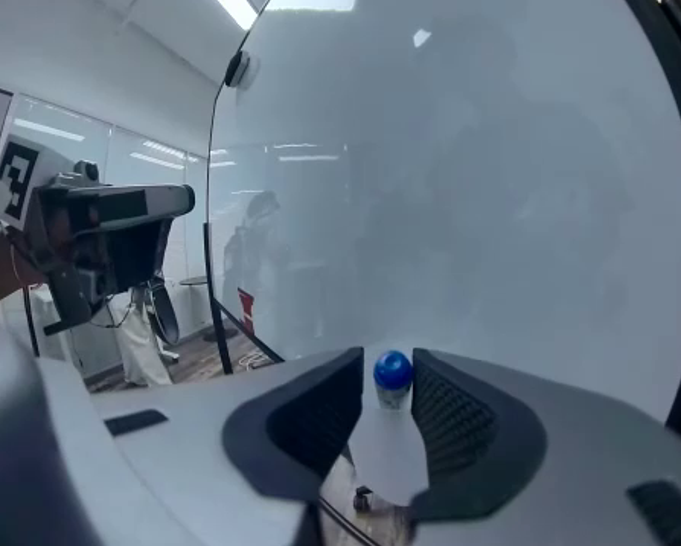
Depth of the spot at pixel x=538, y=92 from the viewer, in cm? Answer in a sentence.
Along the camera's viewing axis, the spot at pixel x=538, y=92 is 7.1cm out.
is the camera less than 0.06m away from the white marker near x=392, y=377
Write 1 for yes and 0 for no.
0
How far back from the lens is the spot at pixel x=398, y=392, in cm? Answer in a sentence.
The spot at pixel x=398, y=392 lies at roughly 10.3cm from the camera.
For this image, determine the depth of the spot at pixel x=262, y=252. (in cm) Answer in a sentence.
The spot at pixel x=262, y=252 appears at a camera distance of 40.0cm.
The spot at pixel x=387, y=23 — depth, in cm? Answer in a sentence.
The spot at pixel x=387, y=23 is at a depth of 13.5cm.
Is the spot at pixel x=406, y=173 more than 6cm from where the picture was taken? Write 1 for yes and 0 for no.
1
